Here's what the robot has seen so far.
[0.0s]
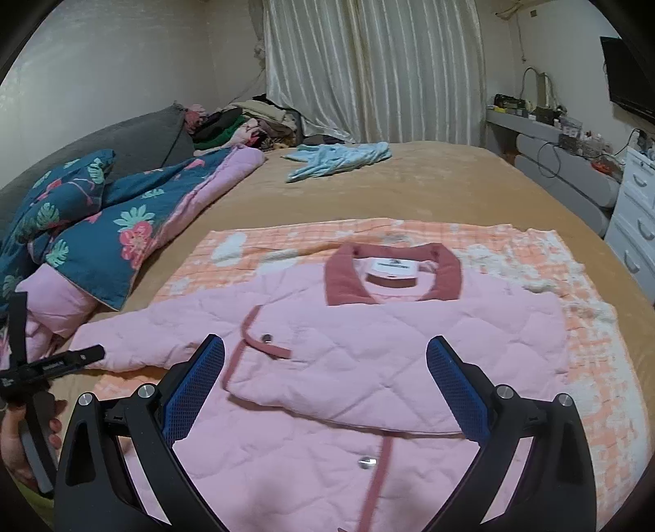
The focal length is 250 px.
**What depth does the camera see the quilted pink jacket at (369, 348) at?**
approx. 27.3 centimeters

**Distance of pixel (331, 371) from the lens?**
approx. 26.0 centimeters

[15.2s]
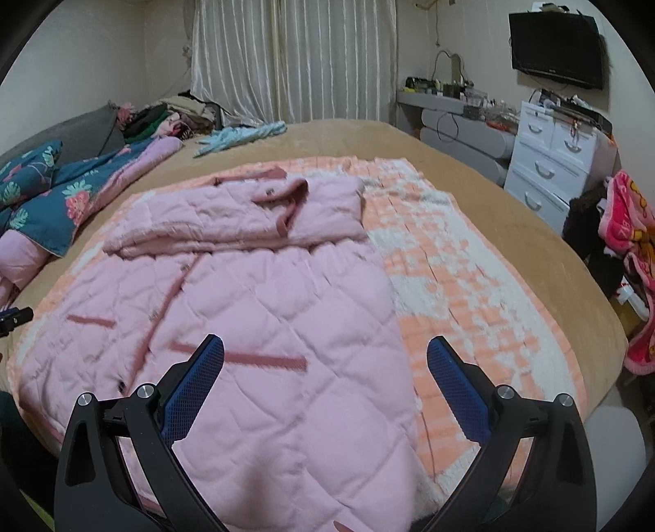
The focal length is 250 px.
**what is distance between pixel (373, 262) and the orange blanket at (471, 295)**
approx. 13.9 centimeters

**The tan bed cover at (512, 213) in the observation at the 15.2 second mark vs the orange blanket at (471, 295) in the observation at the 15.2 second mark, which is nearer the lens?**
the orange blanket

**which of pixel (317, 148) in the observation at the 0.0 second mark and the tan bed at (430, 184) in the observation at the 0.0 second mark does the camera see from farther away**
pixel (317, 148) in the observation at the 0.0 second mark

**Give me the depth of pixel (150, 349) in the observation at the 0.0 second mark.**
approx. 31.7 centimeters

